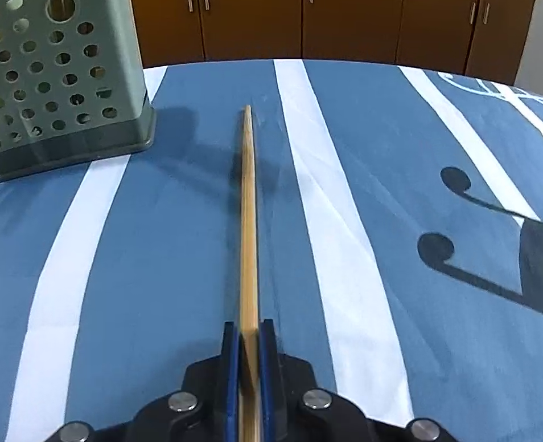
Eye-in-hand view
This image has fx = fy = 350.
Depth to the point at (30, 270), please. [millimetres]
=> roughly 147 millimetres
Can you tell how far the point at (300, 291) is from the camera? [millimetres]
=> roughly 143 millimetres
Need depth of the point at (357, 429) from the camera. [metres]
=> roughly 0.059 metres
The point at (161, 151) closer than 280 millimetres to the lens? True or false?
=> true
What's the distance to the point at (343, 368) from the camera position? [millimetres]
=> roughly 119 millimetres
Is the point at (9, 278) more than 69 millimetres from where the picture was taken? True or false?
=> true
